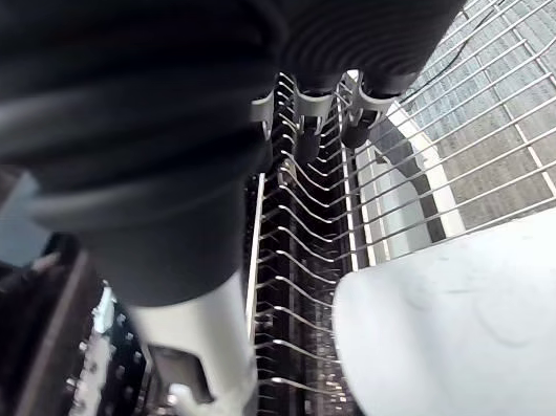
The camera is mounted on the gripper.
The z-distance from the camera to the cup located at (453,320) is 111 millimetres.
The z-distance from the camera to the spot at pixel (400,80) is 104 millimetres.
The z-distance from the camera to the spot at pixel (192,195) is 55 millimetres.
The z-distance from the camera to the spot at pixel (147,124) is 50 millimetres.
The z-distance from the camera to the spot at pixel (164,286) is 61 millimetres.
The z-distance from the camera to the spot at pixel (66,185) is 52 millimetres.
